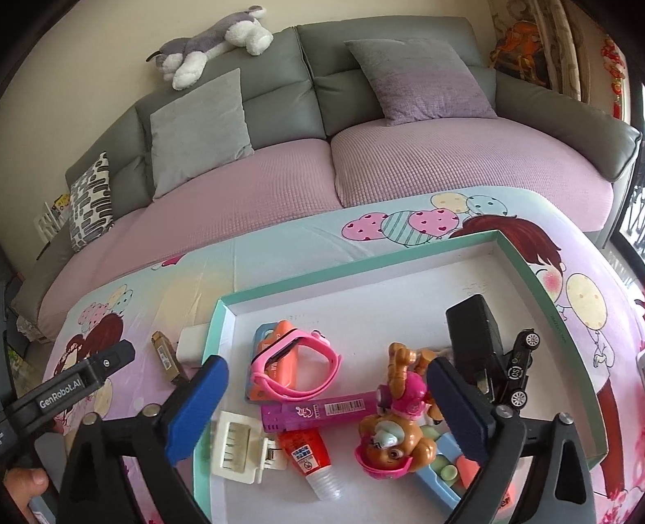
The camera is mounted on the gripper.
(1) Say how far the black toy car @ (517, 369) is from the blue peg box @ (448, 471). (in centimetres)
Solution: 7.7 centimetres.
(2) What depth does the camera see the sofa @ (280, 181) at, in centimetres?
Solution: 51.3 centimetres.
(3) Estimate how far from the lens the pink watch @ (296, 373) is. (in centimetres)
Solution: 18.7 centimetres.
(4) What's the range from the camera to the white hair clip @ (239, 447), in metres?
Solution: 0.134 metres.
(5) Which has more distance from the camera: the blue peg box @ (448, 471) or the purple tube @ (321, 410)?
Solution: The purple tube.
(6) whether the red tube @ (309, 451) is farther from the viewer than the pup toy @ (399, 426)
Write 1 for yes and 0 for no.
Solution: 1
